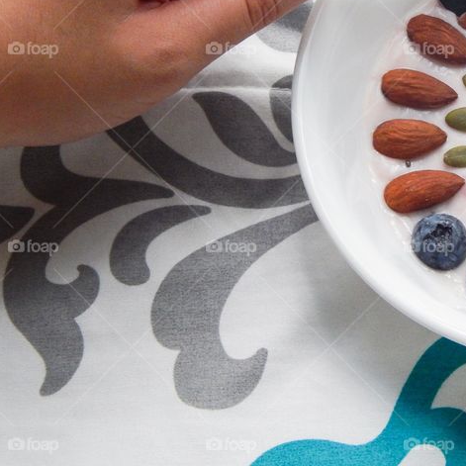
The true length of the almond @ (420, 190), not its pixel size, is 2.3cm.
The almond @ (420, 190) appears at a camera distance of 37.8cm.
